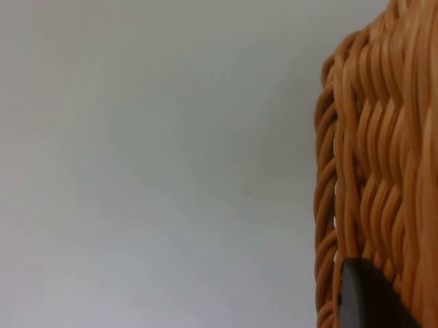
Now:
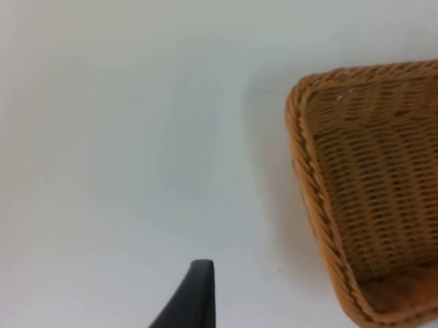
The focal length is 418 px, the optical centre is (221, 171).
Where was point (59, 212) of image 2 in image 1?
[111, 42]
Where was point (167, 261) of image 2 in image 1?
[201, 137]
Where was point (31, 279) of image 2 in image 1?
[63, 100]
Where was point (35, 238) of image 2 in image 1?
[78, 58]
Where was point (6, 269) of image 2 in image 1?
[38, 79]
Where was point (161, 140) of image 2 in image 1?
[231, 13]
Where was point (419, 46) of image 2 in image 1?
out of view
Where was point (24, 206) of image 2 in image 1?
[75, 17]
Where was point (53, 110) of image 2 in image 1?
out of view
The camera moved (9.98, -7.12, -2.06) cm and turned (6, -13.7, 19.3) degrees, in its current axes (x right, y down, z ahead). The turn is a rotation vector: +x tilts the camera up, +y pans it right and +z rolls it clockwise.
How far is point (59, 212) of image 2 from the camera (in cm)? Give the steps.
In image 1: (111, 42)
Lens distortion: small
Without the rotation = (111, 42) rotated by (-6, 13.7, -19.3) degrees = (186, 117)
Parallax in x = 186 - 59 = 127 px
Pixels from centre = 186 - 221 = -35 px
Depth = (focal length * move right - pixels from centre * move ahead) / parallax = (418 * 9.98 - (-35) * (-2.06)) / 127 = (4171.64 - 72.1) / 127 = 4099.54 / 127 = 32.3 cm
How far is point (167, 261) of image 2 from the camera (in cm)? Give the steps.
In image 1: (201, 137)
Lens distortion: small
Without the rotation = (201, 137) rotated by (-6, 13.7, -19.3) degrees = (297, 172)
Parallax in x = 297 - 167 = 130 px
Pixels from centre = 297 - 221 = 76 px
Depth = (focal length * move right - pixels from centre * move ahead) / parallax = (418 * 9.98 - 76 * (-2.06)) / 130 = (4171.64 - (-156.56)) / 130 = 4328.2 / 130 = 33.3 cm
